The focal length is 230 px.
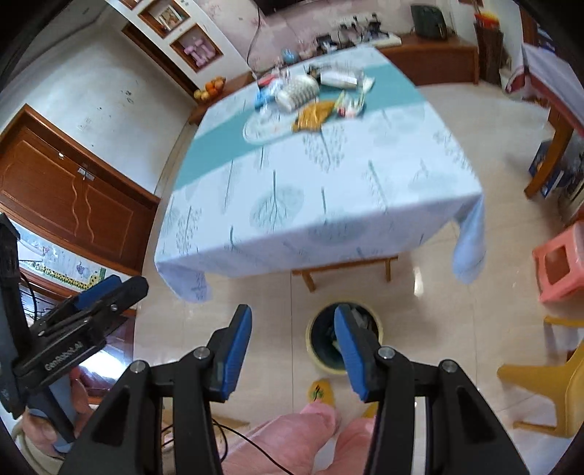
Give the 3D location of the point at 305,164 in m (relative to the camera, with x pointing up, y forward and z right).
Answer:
(0.150, 0.364, 0.022)

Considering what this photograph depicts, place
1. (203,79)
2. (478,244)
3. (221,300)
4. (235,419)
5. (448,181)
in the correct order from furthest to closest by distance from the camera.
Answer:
(203,79) > (221,300) > (235,419) > (478,244) > (448,181)

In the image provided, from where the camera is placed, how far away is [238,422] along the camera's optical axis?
0.862 metres

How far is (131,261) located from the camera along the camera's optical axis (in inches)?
73.58

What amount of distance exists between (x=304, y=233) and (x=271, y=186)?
0.112 metres

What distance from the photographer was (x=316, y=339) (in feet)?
2.339

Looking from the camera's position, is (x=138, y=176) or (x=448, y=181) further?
(x=138, y=176)

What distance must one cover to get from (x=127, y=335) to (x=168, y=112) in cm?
278.6

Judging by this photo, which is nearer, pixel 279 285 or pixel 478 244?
pixel 478 244

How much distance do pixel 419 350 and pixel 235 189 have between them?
833mm

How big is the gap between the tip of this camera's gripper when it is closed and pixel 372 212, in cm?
20.7

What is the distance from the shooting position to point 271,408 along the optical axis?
0.855 m

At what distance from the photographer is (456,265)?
0.357m

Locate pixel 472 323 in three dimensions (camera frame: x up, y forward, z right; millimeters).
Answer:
(-283, 633, 703)

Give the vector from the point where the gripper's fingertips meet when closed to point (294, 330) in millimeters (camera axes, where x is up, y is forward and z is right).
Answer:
(-316, 828, 4)

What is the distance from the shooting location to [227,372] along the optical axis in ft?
0.235

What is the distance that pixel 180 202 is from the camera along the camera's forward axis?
0.514 m

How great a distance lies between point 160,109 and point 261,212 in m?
3.053

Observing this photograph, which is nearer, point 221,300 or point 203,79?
point 221,300

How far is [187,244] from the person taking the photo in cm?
43.4

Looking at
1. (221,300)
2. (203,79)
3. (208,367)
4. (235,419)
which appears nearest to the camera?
(208,367)

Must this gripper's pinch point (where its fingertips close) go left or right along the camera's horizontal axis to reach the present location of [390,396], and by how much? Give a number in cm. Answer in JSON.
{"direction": "right", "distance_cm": 3.1}

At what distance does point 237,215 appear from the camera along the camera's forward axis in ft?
1.290

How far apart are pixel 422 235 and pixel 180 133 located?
3214 mm

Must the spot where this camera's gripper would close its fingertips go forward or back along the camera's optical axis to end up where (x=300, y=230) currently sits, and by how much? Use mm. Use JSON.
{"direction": "forward", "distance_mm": 197}

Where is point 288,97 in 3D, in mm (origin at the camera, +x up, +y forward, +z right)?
(345, 414, -9)

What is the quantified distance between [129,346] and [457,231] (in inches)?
101.24
